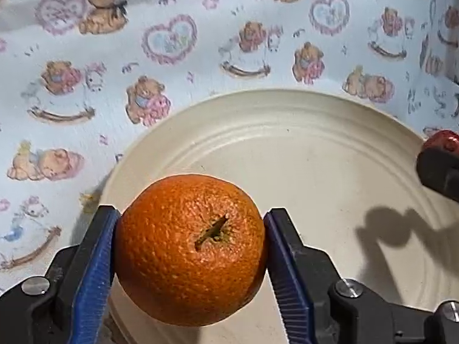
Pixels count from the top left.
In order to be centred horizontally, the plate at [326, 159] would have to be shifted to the left.
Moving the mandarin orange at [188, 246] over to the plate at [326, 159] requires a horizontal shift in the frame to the right.
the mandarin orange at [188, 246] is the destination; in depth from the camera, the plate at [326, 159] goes closer
